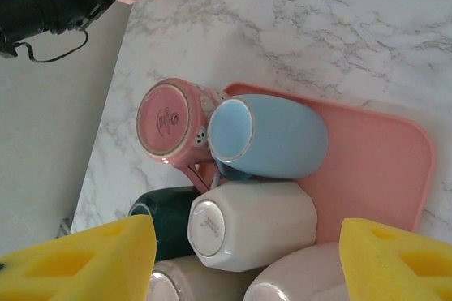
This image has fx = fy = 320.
Q1. Switching this landscape shot to portrait by rotating it 90 degrees to the right, is the white mug at (307, 274) above or below the dark green mug at (167, 205)?
A1. below

Q2. Tapping the blue mug at (270, 136) on its left side as the camera sees it: will that move the blue mug at (270, 136) away from the dark green mug at (167, 205)?
A2. yes

Q3. If a level laser beam moves upward across the image from its bottom, which of the white mug at (307, 274) or the blue mug at (270, 136) does it cross first?
A3. the white mug

Q4. If someone viewed this photo upside down, would the dark green mug at (167, 205) look higher than the blue mug at (270, 136) to them?
A4. yes

